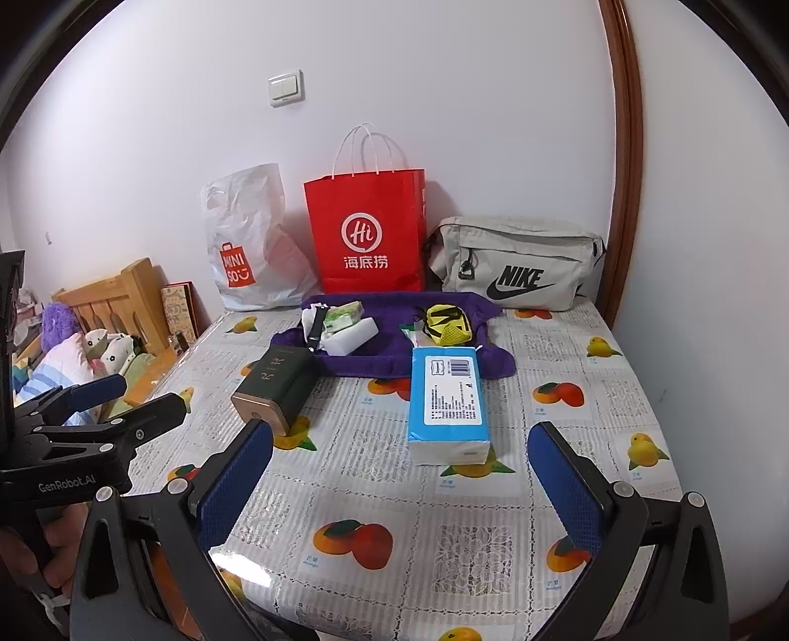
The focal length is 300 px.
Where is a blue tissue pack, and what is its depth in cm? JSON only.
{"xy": [449, 402], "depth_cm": 34.0}
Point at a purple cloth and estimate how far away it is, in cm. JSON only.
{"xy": [395, 358], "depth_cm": 44.4}
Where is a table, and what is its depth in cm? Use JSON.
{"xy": [493, 543], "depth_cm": 24.7}
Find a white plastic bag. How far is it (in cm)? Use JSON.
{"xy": [247, 247], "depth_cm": 54.2}
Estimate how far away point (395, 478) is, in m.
0.32
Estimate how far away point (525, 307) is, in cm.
60.1
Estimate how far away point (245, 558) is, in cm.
22.8
